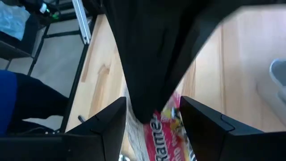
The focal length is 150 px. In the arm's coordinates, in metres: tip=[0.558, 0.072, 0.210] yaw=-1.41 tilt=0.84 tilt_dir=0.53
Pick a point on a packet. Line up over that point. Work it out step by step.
Packet: pixel (167, 127)
Going straight down, the gripper lands at: (156, 104)
Gap right in the image: about 0.010 m
Gap up in the image: about -0.018 m
Image right, in the arm's axes = (cos(yaw), sin(yaw)) = (cos(-1.41), sin(-1.41)) = (0.160, -0.987)
Image up, in the arm's axes = (-sin(yaw), cos(yaw)) = (0.987, 0.160)
Move = gap right * image right + gap up * image up = 0.010 * (0.160, -0.987) + (-0.018) * (0.987, 0.160) = (-0.016, -0.013) m
Target = tip + move = (0.558, 0.072) + (-0.016, -0.013) = (0.542, 0.059) m
Distance to move = sqrt((-0.016)^2 + (-0.013)^2) = 0.021 m
Lined up before moving (within 0.02 m)? 0.021 >= 0.02, so no
